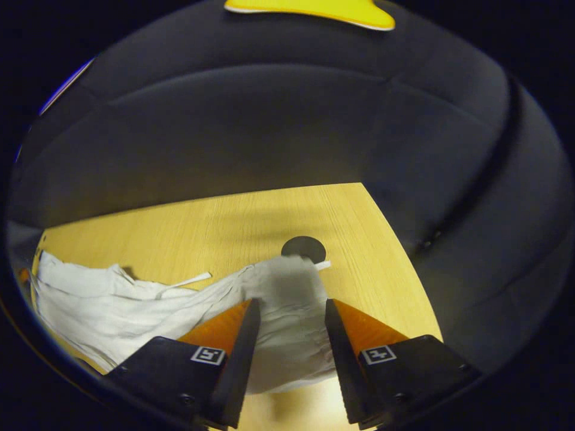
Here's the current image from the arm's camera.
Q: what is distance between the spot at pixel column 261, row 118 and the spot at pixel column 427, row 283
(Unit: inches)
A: 19.3 inches
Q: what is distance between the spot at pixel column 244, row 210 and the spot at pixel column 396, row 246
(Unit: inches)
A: 8.8 inches
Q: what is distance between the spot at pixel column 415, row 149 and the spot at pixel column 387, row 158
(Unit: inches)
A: 2.4 inches
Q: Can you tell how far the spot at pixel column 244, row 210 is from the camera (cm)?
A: 27.3 centimeters
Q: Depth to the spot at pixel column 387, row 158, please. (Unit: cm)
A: 27.5 centimeters
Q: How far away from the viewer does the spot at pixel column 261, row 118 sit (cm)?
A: 20.5 centimeters
